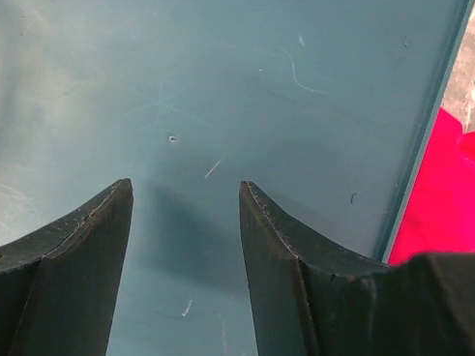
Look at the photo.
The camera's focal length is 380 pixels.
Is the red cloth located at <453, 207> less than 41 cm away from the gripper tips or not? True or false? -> True.
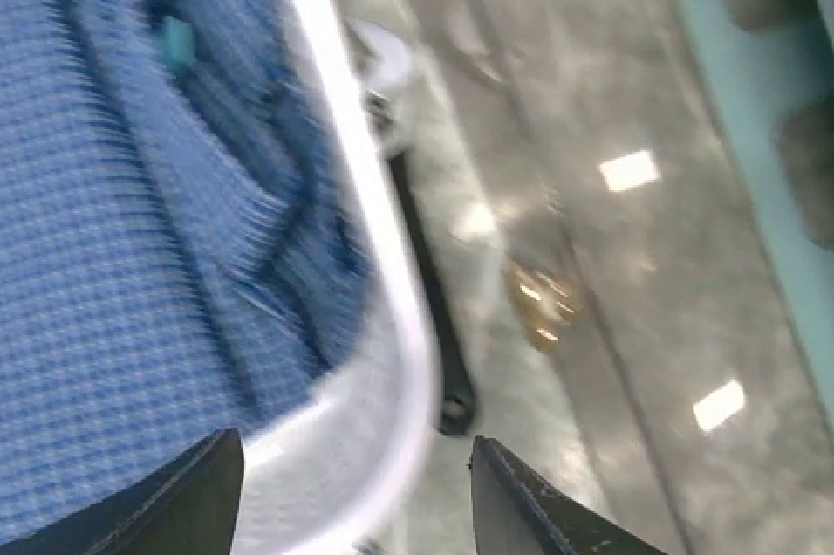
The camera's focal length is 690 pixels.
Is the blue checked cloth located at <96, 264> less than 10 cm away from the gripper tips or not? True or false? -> False.
